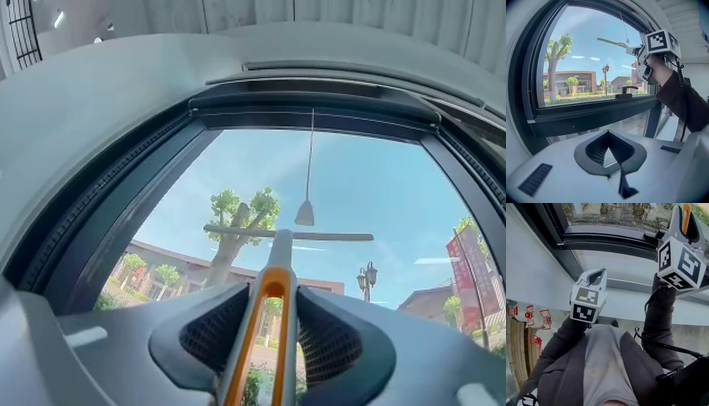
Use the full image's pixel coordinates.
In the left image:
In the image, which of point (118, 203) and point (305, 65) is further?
point (305, 65)

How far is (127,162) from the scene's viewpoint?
34.7 centimetres

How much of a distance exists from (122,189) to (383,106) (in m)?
0.710

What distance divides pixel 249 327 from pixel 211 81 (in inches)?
32.06

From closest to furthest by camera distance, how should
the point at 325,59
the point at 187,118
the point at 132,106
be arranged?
the point at 132,106
the point at 187,118
the point at 325,59

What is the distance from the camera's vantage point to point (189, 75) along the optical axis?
0.553 meters

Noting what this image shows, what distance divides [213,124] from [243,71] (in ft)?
2.317

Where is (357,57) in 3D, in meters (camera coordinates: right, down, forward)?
(0.626, -0.936, 0.756)

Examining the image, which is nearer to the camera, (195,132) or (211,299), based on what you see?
(211,299)

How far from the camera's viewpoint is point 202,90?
0.615 meters

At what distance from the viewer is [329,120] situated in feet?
1.379

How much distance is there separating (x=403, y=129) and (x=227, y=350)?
0.608 m

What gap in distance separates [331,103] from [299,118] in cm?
10.3

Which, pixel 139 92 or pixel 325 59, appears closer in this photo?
pixel 139 92

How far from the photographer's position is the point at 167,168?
45.5cm

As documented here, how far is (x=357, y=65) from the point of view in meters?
0.770

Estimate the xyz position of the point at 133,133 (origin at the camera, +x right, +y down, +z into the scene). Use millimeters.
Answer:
(-317, -179, 389)

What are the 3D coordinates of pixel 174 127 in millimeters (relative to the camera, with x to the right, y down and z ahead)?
(-236, -220, 468)

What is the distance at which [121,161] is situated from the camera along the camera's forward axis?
1.096 feet

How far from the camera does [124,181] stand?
33.6cm

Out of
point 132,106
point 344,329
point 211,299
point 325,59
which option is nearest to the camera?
point 344,329

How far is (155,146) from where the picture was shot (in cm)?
41.3

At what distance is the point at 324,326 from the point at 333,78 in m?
0.701
